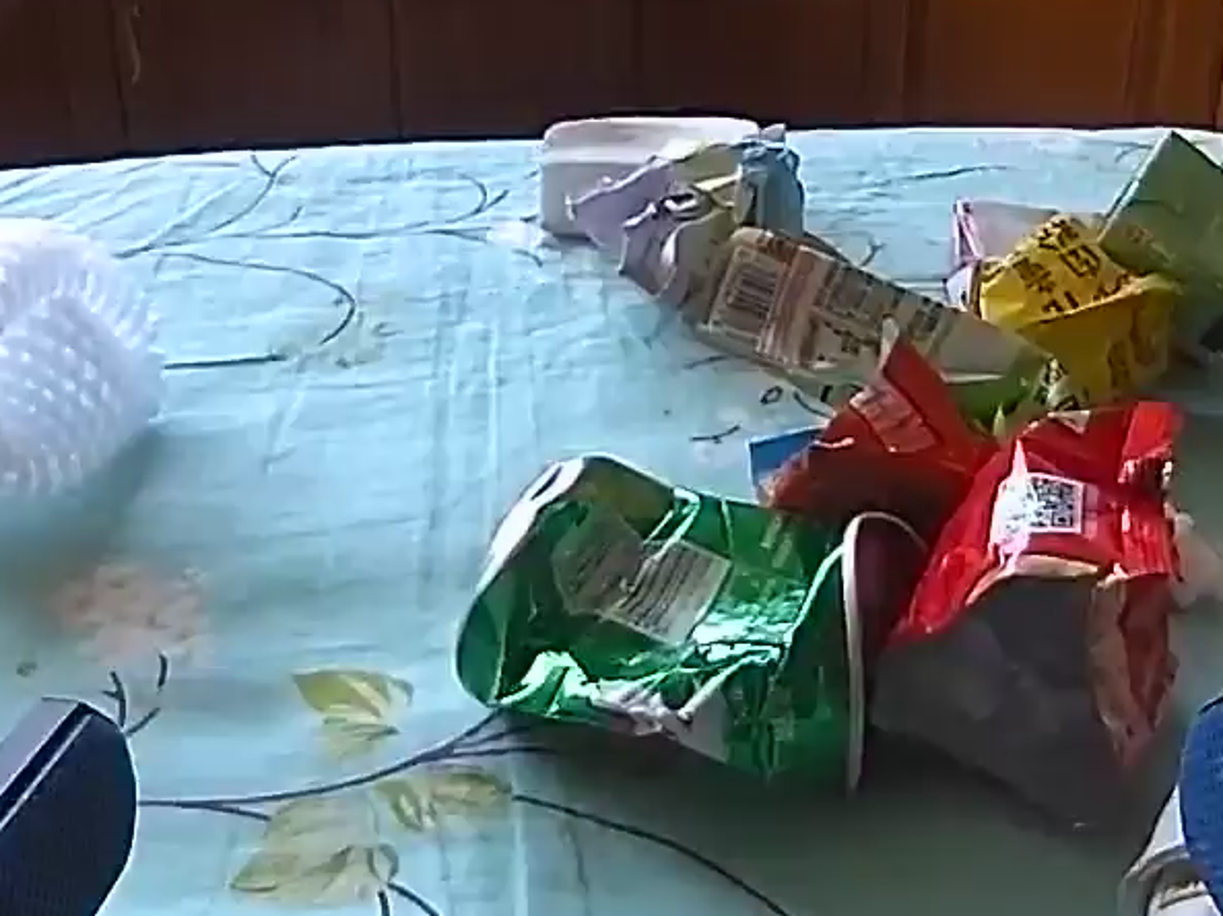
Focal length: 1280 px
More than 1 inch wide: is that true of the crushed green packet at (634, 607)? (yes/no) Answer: Yes.
